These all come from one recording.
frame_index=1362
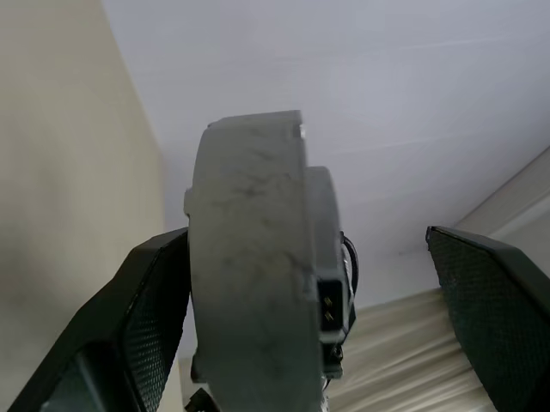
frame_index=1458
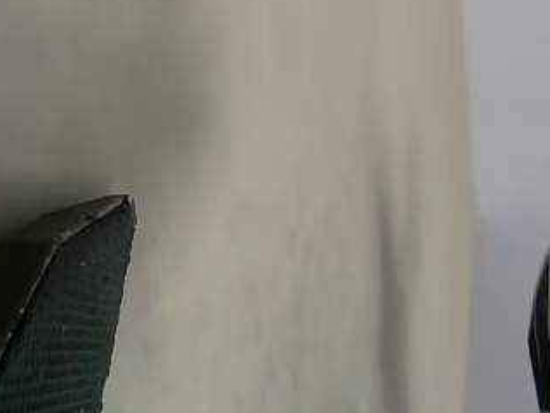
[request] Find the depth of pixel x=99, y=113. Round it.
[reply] 10 cm
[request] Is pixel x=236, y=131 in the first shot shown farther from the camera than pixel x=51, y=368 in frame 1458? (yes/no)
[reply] yes
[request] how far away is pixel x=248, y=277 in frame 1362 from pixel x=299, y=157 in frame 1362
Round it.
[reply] 3 cm
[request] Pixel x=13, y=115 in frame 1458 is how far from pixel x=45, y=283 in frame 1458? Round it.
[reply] 3 cm
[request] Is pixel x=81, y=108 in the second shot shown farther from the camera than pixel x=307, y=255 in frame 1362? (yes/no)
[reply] yes
